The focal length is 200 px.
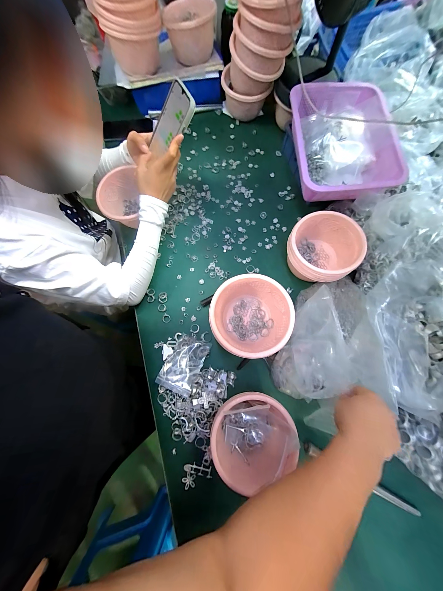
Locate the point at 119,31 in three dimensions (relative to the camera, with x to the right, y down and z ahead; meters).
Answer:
(-0.254, -0.653, 0.489)

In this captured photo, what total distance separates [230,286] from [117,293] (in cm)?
24.4

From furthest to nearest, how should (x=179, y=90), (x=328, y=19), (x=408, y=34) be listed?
(x=408, y=34) → (x=328, y=19) → (x=179, y=90)

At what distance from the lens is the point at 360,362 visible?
401 millimetres

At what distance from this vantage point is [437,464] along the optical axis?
0.355 metres

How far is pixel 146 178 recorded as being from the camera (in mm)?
400

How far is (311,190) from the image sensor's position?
1.422 ft

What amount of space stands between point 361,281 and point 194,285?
41.4 centimetres

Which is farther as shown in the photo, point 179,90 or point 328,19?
point 328,19

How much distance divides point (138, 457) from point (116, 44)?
5.398 feet

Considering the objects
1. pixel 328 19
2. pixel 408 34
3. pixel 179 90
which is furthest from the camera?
pixel 408 34

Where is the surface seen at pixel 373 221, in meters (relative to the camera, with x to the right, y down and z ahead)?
(0.322, -0.157, 0.417)

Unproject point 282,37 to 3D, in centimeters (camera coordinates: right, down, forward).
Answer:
(14.1, -59.7, 45.8)

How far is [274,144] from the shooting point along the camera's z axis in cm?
63.3

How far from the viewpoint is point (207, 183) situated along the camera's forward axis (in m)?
0.602

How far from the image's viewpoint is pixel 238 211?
1.882 feet

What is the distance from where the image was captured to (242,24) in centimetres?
45.3

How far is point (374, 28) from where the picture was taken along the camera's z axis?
0.606m

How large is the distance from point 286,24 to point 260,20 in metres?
0.060

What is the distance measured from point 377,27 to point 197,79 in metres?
0.570

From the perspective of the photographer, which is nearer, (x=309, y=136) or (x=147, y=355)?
(x=147, y=355)

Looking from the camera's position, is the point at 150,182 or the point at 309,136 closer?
the point at 150,182

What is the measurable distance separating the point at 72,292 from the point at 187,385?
0.294 metres
